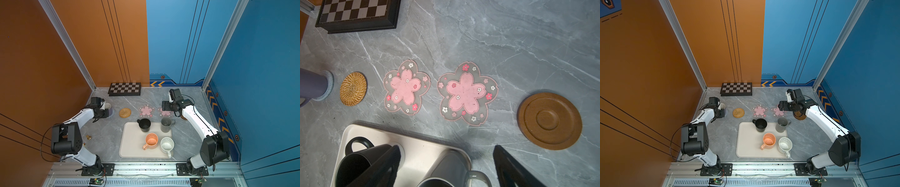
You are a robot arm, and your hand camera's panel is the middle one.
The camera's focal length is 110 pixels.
Input: How far is the dark-brown coaster located at (x=550, y=120) from the end of the gripper fingers (mm)? Roughly is fine. Format: JSON
Output: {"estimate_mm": 252}
